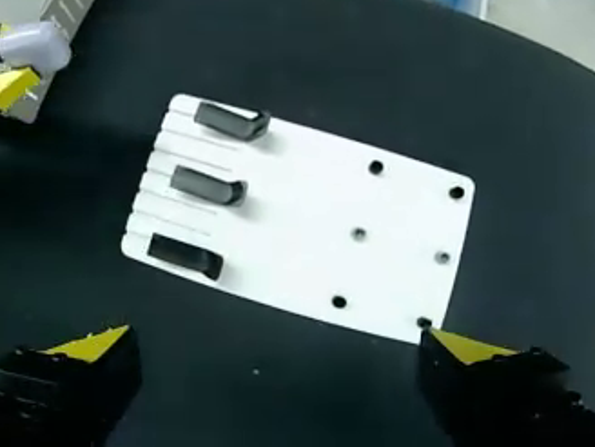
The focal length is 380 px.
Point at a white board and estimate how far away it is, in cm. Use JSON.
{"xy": [327, 231], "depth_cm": 32.7}
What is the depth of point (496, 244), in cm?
32.7
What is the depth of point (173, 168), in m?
0.341
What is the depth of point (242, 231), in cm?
32.9
